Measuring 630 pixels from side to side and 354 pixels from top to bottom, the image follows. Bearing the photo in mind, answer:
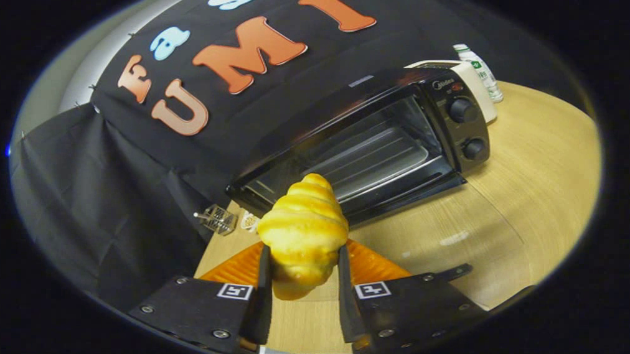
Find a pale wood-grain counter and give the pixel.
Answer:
(525, 201)

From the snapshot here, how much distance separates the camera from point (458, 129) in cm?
19.6

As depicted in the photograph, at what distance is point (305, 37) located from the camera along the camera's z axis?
560 mm

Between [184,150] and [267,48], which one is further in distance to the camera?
[184,150]

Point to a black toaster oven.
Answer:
(374,139)

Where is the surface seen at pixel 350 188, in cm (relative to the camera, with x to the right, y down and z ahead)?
(5.6, 2.2, 31.9)

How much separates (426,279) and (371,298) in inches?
1.12

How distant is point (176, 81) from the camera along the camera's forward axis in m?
0.641

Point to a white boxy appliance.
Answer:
(477,86)

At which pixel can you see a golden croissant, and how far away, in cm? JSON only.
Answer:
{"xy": [303, 232], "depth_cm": 11.6}

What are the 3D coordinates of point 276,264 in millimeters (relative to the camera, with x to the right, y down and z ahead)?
(-23, 61, 112)

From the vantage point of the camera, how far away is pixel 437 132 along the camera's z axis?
0.679 ft

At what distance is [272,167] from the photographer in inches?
10.06

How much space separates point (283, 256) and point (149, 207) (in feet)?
3.569

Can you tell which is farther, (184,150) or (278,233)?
(184,150)

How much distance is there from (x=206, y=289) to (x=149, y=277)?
98.8 cm

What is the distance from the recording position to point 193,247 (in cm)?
89.7

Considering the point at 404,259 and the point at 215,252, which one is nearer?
the point at 404,259

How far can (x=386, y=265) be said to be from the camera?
0.316 ft

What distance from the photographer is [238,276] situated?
87 millimetres

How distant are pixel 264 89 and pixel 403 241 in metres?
0.739
